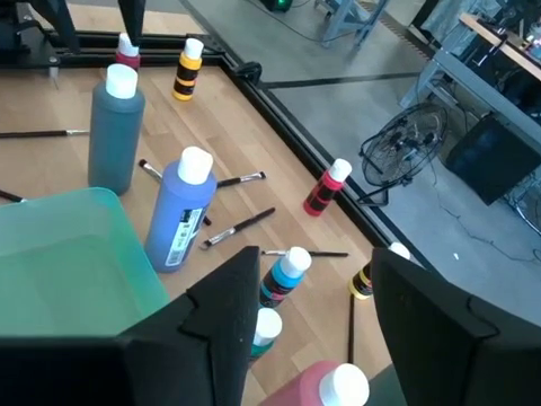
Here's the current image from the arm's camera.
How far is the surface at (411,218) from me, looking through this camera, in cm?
214.8 centimeters.
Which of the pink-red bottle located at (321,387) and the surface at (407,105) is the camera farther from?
The surface at (407,105).
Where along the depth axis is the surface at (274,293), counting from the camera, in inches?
15.8 inches.
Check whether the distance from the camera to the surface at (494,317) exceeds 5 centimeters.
Yes.
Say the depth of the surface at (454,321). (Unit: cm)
6.4 centimeters.
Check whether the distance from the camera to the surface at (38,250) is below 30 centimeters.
No.
